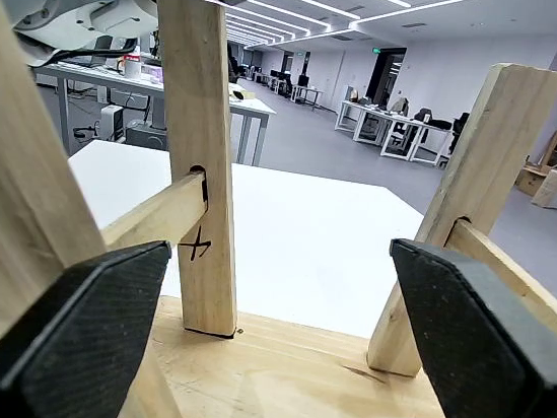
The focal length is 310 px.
Estimate the distance between the camera and the spot at (209, 221).
(1) 0.203 m
(2) 0.387 m
(1) 0.203 m

For this photo, is the spot at (130, 375) or the spot at (478, 132) closer to the camera?
(1) the spot at (478, 132)
(2) the spot at (130, 375)
(2) the spot at (130, 375)

Estimate the distance between the camera and the spot at (374, 343).
(1) 0.160 m
(2) 0.239 m
(2) 0.239 m

Looking at this photo, is the spot at (95, 274) or the spot at (288, 277) farther from where the picture was taken?
(1) the spot at (288, 277)
(2) the spot at (95, 274)
(1) the spot at (288, 277)

